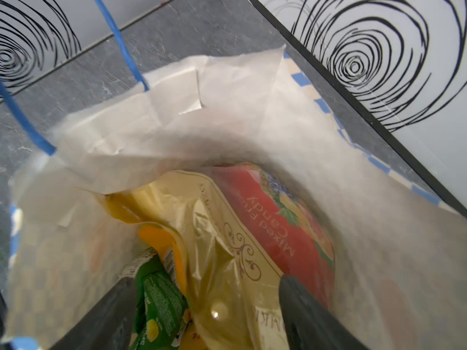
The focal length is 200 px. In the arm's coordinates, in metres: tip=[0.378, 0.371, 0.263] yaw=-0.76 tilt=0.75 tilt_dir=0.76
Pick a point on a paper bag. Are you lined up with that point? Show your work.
Paper bag: at (235, 121)
Spot straight below the gripper: (197, 248)
Gap right in the image ≈ 0.030 m
Gap up in the image ≈ 0.115 m
Image right, in the arm's axes = (cos(yaw), sin(yaw)) = (cos(-0.76), sin(-0.76)) = (0.725, -0.689)
Image up, in the arm's axes = (-sin(yaw), cos(yaw)) = (0.689, 0.725)
Move = gap right * image right + gap up * image up = 0.030 * (0.725, -0.689) + 0.115 * (0.689, 0.725) = (0.101, 0.063) m
Target = tip + move = (0.378, 0.371) + (0.101, 0.063) = (0.479, 0.434) m
Length of the move = sqrt(0.101^2 + 0.063^2) = 0.119 m
Lined up (within 0.02 m)? 0.119 >= 0.02, so no
